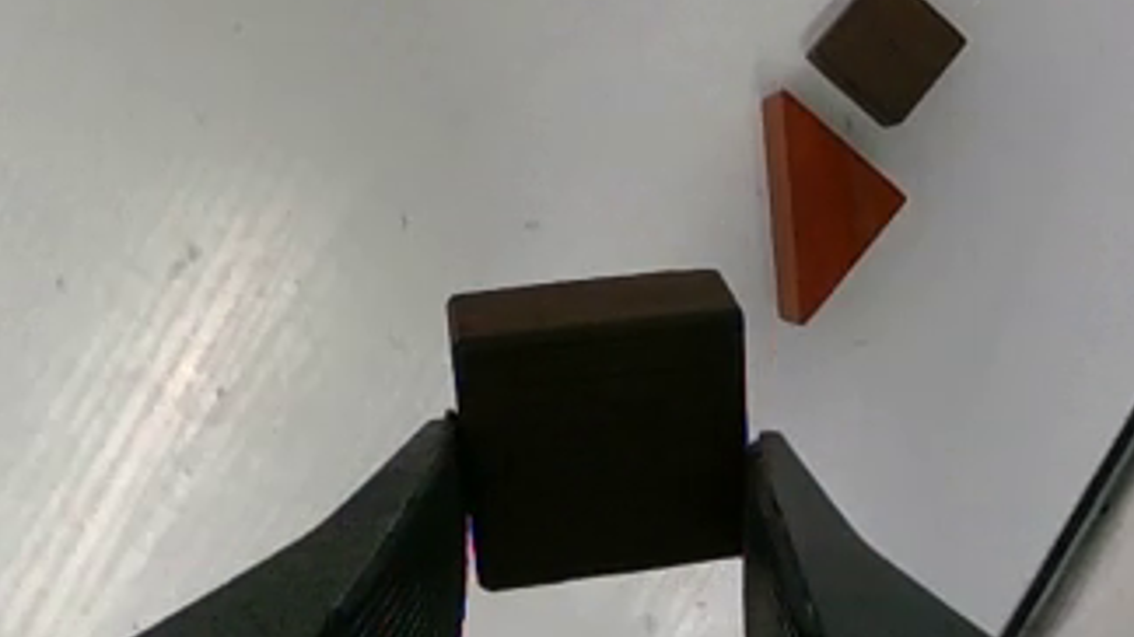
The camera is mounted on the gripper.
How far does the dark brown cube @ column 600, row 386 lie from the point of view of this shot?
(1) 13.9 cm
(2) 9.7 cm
1
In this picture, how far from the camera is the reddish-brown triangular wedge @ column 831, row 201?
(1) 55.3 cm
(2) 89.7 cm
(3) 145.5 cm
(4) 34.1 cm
4
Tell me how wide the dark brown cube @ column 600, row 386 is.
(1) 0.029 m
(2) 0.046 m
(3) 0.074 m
1
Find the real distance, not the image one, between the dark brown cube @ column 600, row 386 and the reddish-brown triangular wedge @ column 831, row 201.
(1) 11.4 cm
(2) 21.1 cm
2
